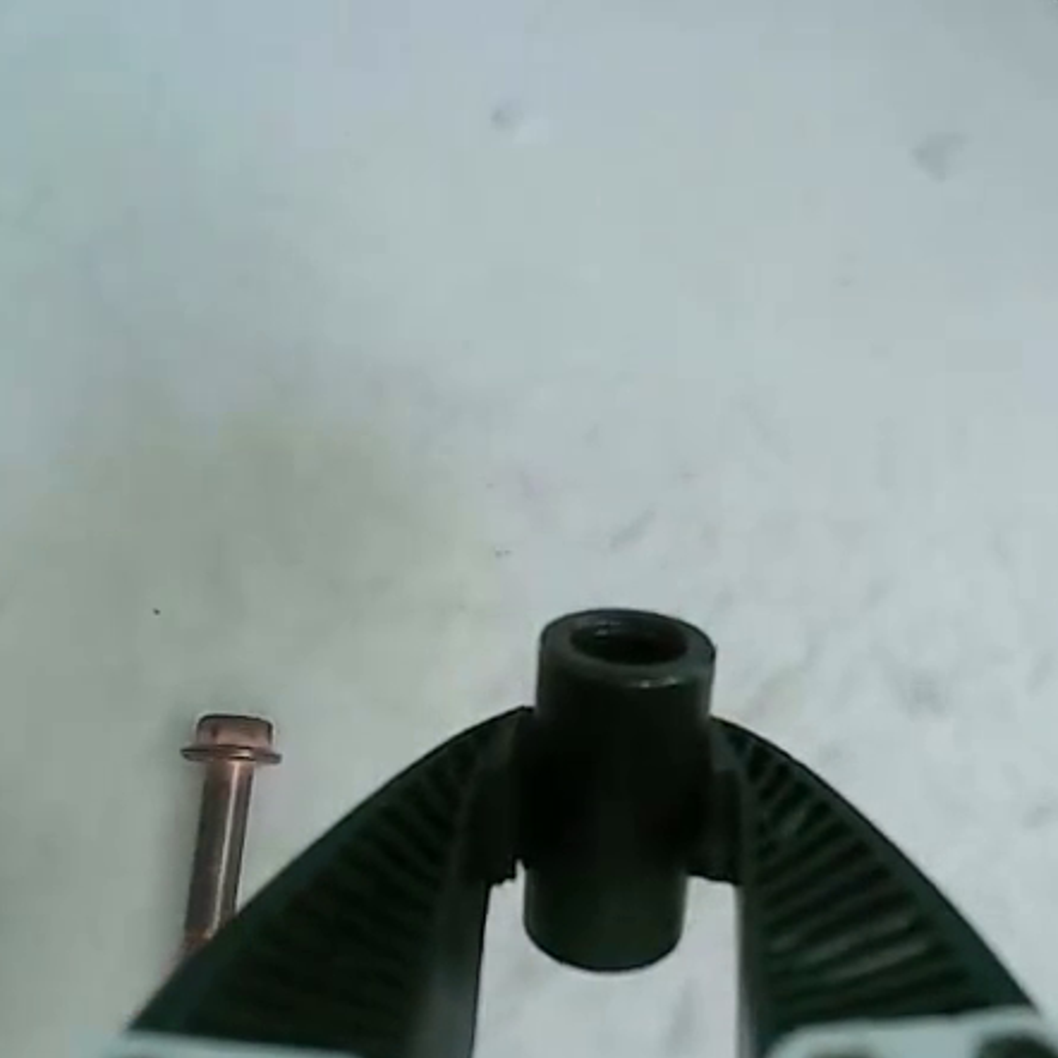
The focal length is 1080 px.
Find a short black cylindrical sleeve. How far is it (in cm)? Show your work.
Position in the image: (621, 798)
Opposite edges: (618, 609), (618, 970)
Apparent span = 970 − 609 = 361 px
Actual span ≈ 4.4 cm
Depth = focal length × actual span / apparent span = 1080 × 4.4 / 361 = 13.2 cm
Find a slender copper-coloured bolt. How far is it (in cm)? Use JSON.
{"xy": [228, 822], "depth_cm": 23.2}
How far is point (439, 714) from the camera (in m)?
0.256
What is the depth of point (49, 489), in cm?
25.4
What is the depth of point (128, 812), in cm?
23.7
